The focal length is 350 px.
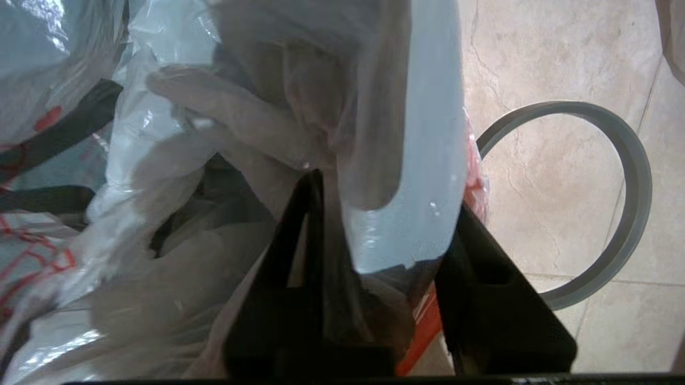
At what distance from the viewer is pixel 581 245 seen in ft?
1.395

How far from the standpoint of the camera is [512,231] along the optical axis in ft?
1.340

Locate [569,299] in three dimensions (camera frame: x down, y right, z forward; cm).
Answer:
(13.6, 29.4, 44.0)

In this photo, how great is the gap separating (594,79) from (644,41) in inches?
2.71

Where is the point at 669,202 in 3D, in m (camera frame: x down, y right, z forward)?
(0.011, 0.415, 0.430)

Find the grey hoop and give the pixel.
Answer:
(615, 214)

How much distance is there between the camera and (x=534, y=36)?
363 millimetres

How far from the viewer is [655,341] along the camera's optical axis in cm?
47.5

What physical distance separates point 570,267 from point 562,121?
0.185 m

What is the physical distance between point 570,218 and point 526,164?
3.70 inches

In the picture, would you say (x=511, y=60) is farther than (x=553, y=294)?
No

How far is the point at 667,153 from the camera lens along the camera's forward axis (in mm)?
413

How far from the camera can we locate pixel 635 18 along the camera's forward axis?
14.72 inches

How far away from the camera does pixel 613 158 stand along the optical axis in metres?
0.405

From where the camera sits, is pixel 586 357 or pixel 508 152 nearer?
pixel 508 152

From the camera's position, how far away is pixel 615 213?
0.422 meters

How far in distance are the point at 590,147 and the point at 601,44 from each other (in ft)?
0.372
